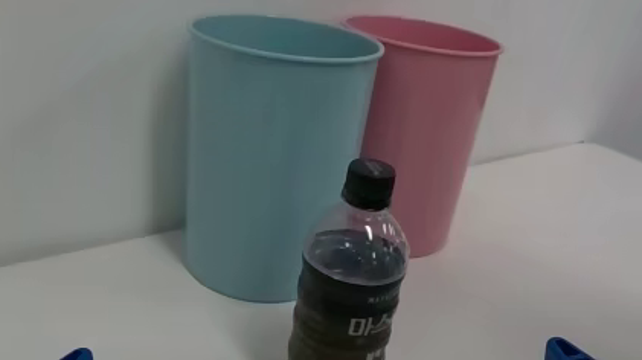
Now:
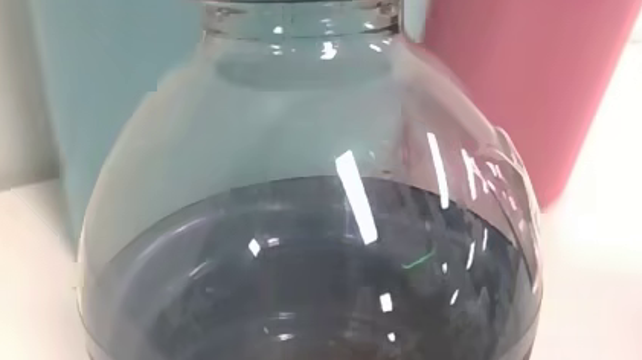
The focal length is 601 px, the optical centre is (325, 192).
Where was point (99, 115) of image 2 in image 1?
[221, 194]
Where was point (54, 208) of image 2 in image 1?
[167, 245]
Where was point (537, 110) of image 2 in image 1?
[419, 197]
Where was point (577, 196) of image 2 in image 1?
[452, 246]
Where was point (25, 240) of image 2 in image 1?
[156, 259]
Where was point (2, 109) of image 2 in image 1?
[145, 192]
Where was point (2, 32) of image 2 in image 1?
[153, 154]
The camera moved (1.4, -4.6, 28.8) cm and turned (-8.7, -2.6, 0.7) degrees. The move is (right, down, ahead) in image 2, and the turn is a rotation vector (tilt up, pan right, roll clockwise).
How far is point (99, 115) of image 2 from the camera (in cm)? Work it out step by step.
Same point in image 1: (221, 194)
Lens distortion: small
Without the rotation = (221, 194) rotated by (8.7, 2.6, -0.7) degrees = (247, 103)
Parallax in x = 247 - 99 = 148 px
Pixels from centre = 247 - 325 = -78 px
Depth = (focal length · move right - pixels from centre · move ahead) / parallax = (601 · 1.4 - (-78) · 28.8) / 148 = (841.4 - (-2246.4)) / 148 = 3087.8 / 148 = 20.9 cm
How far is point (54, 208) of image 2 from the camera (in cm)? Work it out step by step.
Same point in image 1: (167, 245)
Lens distortion: small
Without the rotation = (167, 245) rotated by (8.7, 2.6, -0.7) degrees = (196, 155)
Parallax in x = 196 - 54 = 142 px
Pixels from centre = 196 - 325 = -129 px
Depth = (focal length · move right - pixels from centre · move ahead) / parallax = (601 · 1.4 - (-129) · 28.8) / 142 = (841.4 - (-3715.2)) / 142 = 4556.6 / 142 = 32.1 cm
